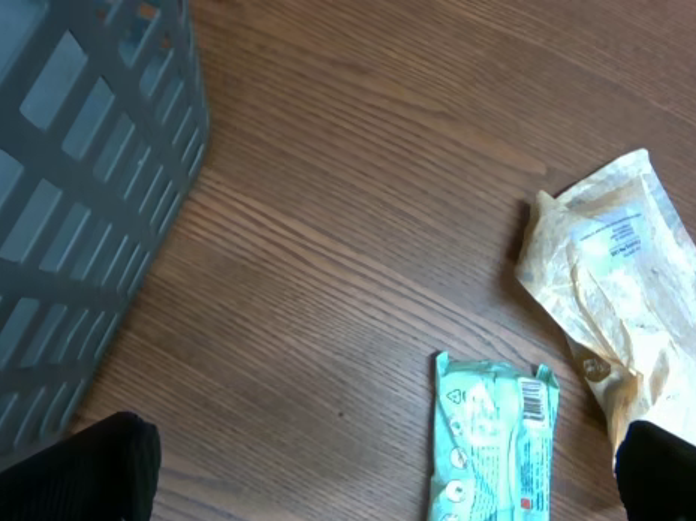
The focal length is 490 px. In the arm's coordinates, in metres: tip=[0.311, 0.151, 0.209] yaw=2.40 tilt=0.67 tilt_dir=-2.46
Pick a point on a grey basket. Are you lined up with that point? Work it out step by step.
Grey basket: pixel (56, 120)
Where the gripper would land if lowered vertically: (338, 393)
Offset right in the picture ≈ -0.092 m
Offset up in the picture ≈ 0.084 m
Picture right, in the arm's axes = (cos(yaw), sin(yaw)) = (cos(2.40), sin(2.40)) = (-0.737, 0.675)
Picture up, in the arm's axes = (-sin(yaw), cos(yaw)) = (-0.675, -0.737)
Move = offset right × picture right + offset up × picture up = -0.092 × (-0.737, 0.675) + 0.084 × (-0.675, -0.737) = (0.011, -0.124) m
New position = tip + move = (0.311, 0.151) + (0.011, -0.124) = (0.322, 0.027) m
Length of the move = √(0.011² + (-0.124)²) = 0.124 m
Lined up (within 0.02 m)? 0.124 ≥ 0.02, so no
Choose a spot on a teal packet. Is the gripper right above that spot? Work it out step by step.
Teal packet: pixel (494, 413)
Where the gripper would land if lowered vertically: (338, 393)
Offset right in the picture ≈ 0.094 m
Offset up in the picture ≈ -0.010 m
Picture right, in the arm's axes = (cos(yaw), sin(yaw)) = (cos(2.40), sin(2.40)) = (-0.737, 0.675)
Picture up, in the arm's axes = (-sin(yaw), cos(yaw)) = (-0.675, -0.737)
Move = offset right × picture right + offset up × picture up = 0.094 × (-0.737, 0.675) + (-0.010) × (-0.675, -0.737) = (-0.063, 0.071) m
New position = tip + move = (0.311, 0.151) + (-0.063, 0.071) = (0.248, 0.222) m
Length of the move = √((-0.063)² + 0.071²) = 0.095 m
Lined up (within 0.02 m)? 0.095 ≥ 0.02, so no
